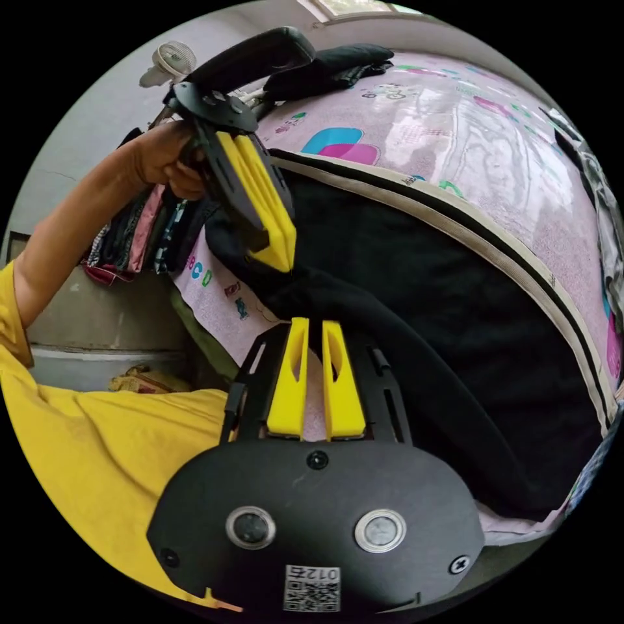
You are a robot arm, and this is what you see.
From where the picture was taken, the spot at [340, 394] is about 2.8 inches away.
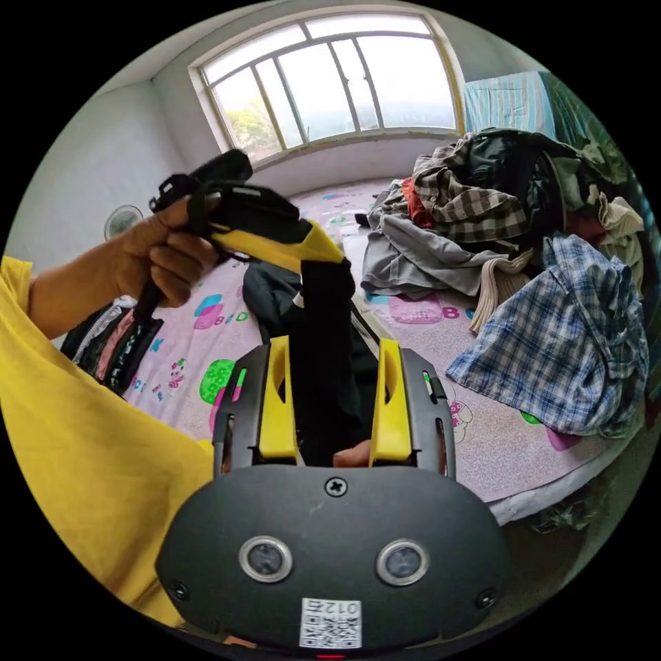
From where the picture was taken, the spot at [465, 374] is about 12.7 inches away.
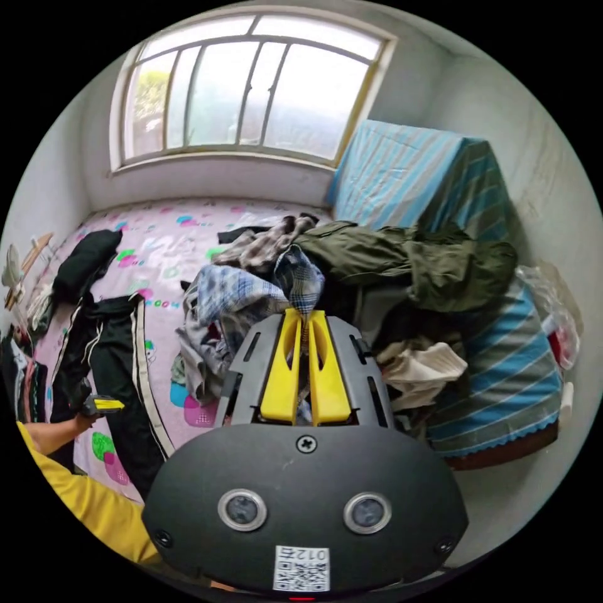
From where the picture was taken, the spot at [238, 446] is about 1.6 inches away.
